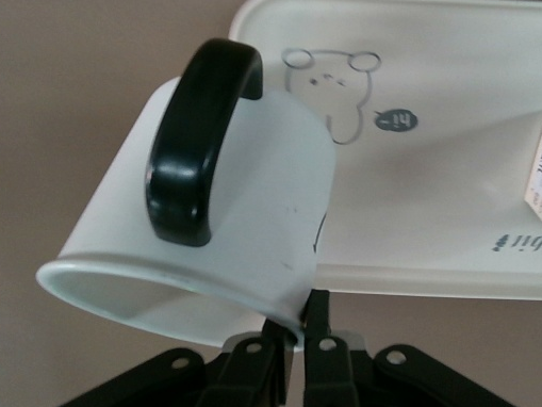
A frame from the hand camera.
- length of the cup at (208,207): 12 cm.
